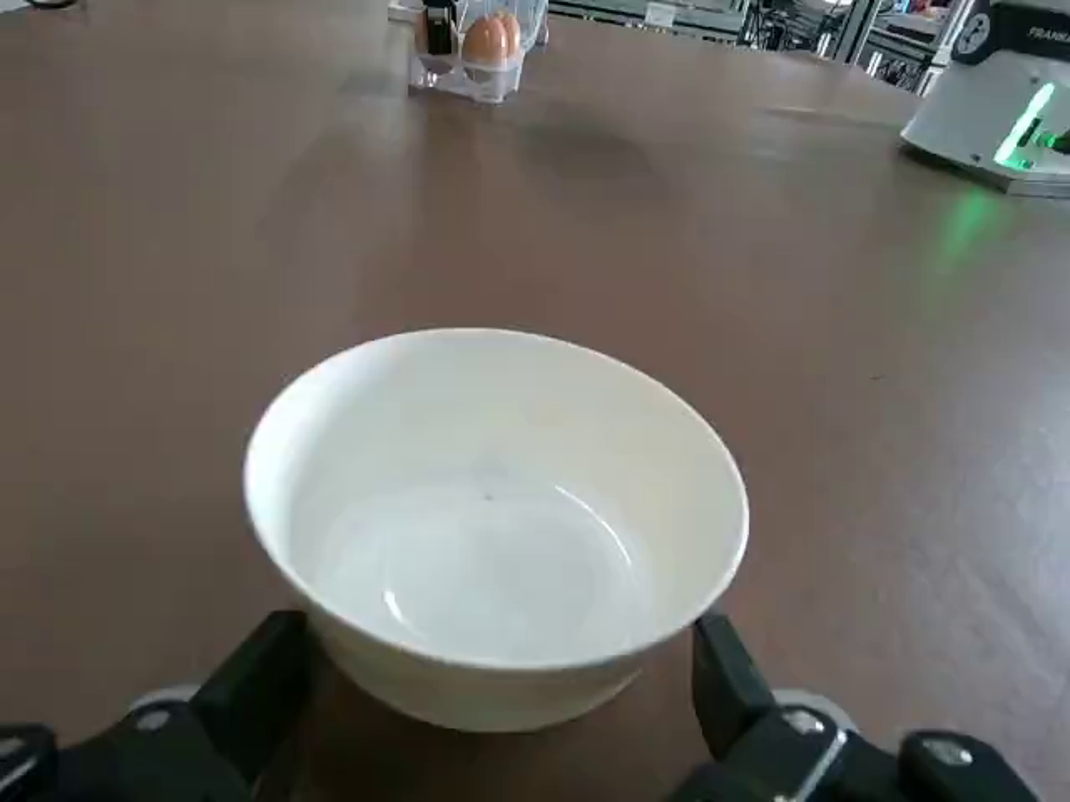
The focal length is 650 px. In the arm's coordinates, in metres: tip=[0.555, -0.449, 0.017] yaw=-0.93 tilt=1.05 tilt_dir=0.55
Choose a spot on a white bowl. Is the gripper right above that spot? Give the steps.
White bowl: pixel (495, 502)
Spot straight below the gripper: (497, 653)
Gap right in the picture ≈ -0.004 m
Gap up in the picture ≈ 0.047 m
Picture right, in the arm's axes = (cos(yaw), sin(yaw)) = (cos(-0.93), sin(-0.93)) = (0.598, -0.802)
Picture up, in the arm's axes = (-sin(yaw), cos(yaw)) = (0.802, 0.598)
Move = gap right * picture right + gap up * picture up = -0.004 * (0.598, -0.802) + 0.047 * (0.802, 0.598) = (0.035, 0.031) m
New position = tip + move = (0.555, -0.449) + (0.035, 0.031) = (0.590, -0.418) m
Length of the move = sqrt(0.035^2 + 0.031^2) = 0.047 m
Lined up (within 0.02 m)? 0.047 >= 0.02, so no
